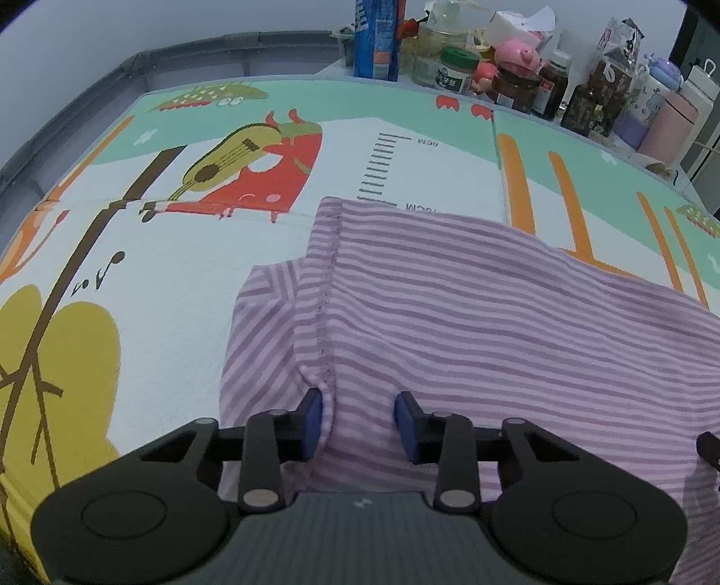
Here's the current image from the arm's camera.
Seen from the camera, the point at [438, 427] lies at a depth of 10.2cm.
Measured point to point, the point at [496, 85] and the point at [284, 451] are 49.3cm apart.
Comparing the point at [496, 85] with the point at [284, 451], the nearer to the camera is the point at [284, 451].
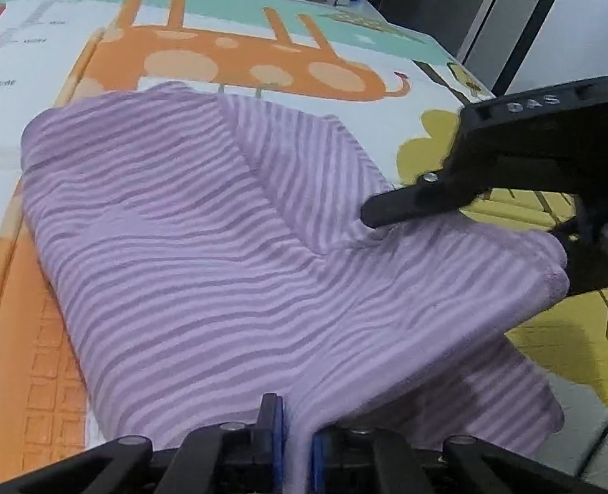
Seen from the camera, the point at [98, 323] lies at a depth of 18.0cm.
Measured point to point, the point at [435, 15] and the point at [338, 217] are 259.8cm apart.
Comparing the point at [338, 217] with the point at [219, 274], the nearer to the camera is the point at [219, 274].
